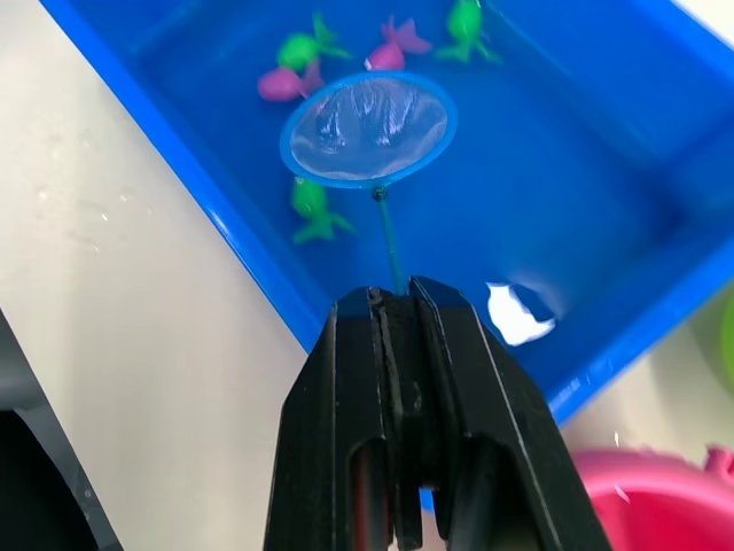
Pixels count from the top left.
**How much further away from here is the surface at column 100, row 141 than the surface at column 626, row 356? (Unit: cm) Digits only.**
12.4

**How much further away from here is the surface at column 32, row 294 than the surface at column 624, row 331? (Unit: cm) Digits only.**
10.7

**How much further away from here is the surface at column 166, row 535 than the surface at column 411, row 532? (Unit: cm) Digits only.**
15.1

